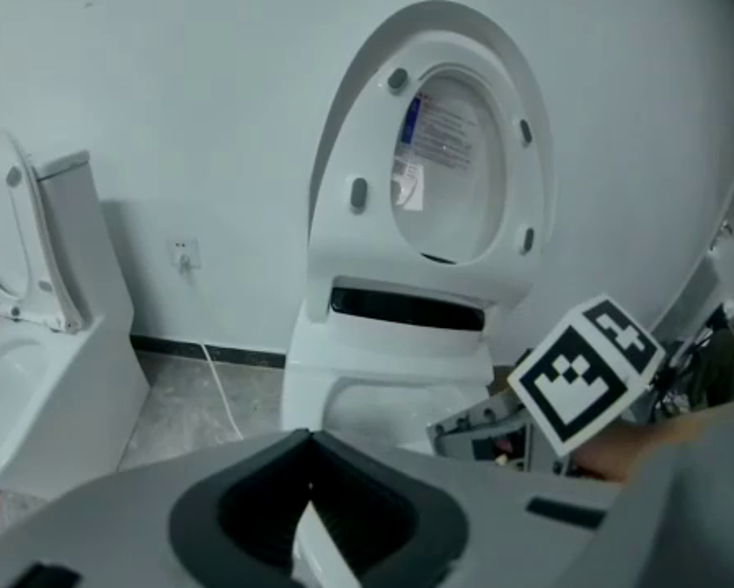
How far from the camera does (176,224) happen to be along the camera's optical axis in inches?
18.11

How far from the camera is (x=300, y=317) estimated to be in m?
0.424

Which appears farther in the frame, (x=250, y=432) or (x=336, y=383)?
(x=250, y=432)

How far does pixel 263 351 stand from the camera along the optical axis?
758mm

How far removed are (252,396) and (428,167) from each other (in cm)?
79.4

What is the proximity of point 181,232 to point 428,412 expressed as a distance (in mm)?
710

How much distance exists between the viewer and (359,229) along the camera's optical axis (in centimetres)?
33.2

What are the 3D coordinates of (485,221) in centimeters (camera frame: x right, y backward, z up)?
(21.9, -44.1, 13.2)

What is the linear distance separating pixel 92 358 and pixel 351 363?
0.550 metres

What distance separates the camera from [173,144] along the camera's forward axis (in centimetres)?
36.2

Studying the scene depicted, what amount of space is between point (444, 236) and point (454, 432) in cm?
33.5

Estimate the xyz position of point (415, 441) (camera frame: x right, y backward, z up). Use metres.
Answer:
(0.118, -0.503, -0.325)

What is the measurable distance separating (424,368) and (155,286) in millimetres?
725

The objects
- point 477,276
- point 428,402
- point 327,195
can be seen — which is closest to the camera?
point 327,195

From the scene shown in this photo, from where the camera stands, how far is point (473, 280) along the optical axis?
1.319 feet

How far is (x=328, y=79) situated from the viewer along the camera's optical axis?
1.206 ft

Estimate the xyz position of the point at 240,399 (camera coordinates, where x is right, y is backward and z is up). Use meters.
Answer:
(-0.402, -0.687, -0.347)

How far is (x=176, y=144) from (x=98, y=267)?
30.8cm

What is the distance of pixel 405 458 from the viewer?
7.9 centimetres

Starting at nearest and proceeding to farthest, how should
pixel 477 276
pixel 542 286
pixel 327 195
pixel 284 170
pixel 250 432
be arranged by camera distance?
1. pixel 327 195
2. pixel 477 276
3. pixel 284 170
4. pixel 250 432
5. pixel 542 286

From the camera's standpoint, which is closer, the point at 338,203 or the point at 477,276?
the point at 338,203

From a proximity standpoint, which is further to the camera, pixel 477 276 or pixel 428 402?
pixel 428 402

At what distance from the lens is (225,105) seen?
1.149ft
